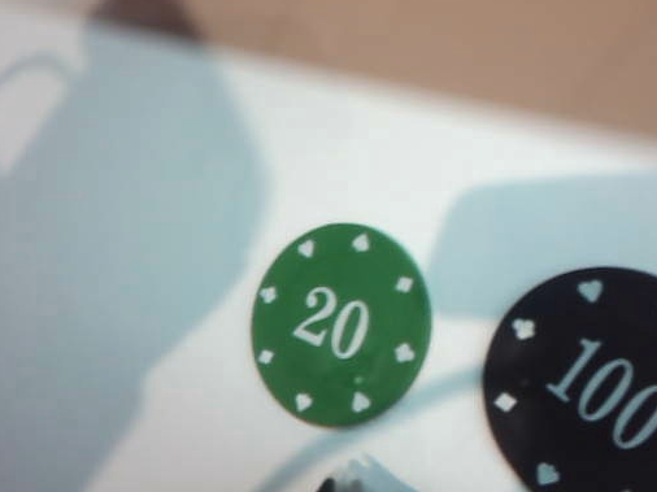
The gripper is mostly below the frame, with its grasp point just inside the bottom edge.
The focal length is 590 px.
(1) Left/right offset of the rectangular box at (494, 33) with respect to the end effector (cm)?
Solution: 2.6cm right
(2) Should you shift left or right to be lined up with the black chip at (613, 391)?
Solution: right
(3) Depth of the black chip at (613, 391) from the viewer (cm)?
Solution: 9.1cm
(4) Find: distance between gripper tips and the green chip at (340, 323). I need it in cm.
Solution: 2.9cm
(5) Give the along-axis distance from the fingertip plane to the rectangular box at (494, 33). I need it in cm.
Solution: 5.4cm
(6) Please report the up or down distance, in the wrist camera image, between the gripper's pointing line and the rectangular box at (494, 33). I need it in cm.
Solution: 5.9cm up
